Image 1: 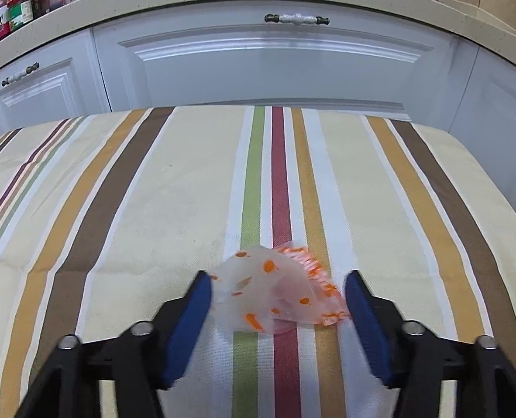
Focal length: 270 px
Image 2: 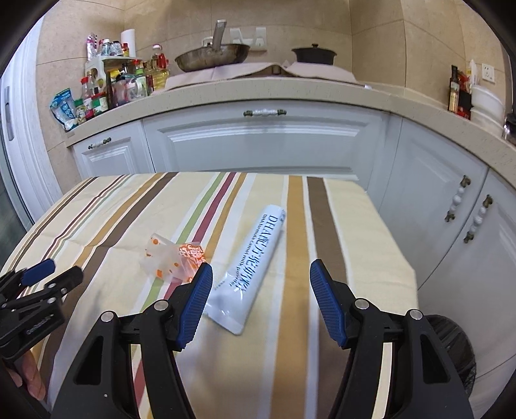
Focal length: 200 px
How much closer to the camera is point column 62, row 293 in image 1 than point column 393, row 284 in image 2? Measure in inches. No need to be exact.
1
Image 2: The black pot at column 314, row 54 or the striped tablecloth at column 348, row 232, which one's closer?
striped tablecloth
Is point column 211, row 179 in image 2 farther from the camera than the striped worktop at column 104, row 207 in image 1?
yes
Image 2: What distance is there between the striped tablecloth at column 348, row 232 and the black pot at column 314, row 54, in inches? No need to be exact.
30
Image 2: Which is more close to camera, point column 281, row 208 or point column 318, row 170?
point column 281, row 208
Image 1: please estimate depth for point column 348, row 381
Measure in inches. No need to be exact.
4
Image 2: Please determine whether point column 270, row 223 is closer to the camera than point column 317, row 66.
yes
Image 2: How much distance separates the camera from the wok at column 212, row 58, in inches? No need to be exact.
21
